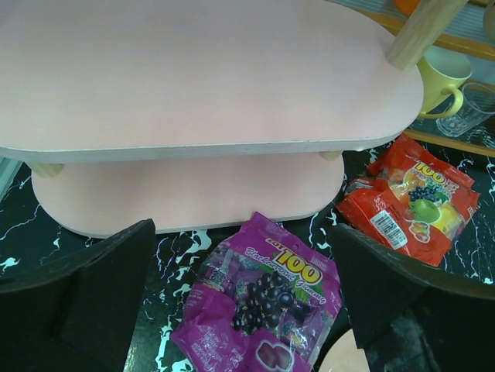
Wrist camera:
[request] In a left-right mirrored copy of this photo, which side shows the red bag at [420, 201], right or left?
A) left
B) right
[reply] A
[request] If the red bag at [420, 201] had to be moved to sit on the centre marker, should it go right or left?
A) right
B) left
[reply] B
